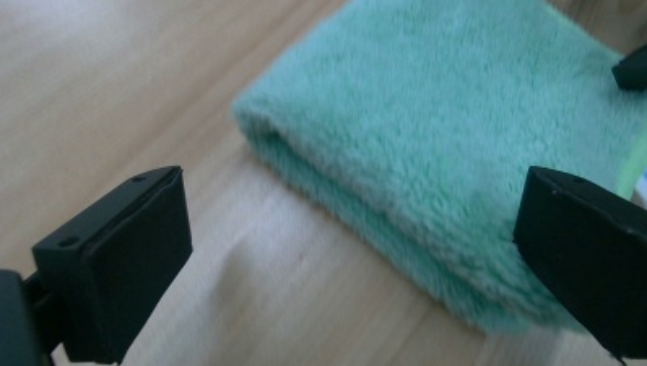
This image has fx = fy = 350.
Input: i need the depth for the spot at pixel 449,132
Output: Roughly 11.4 cm.
Input: If I drew a straight line from the spot at pixel 397,282 to the spot at pixel 501,347, how long would it be?
Output: Roughly 4.0 cm.
Input: What is the distance between the camera and the spot at pixel 397,282?
Output: Roughly 12.4 cm.
Input: what depth is the spot at pixel 451,65 at
Output: Roughly 13.1 cm.
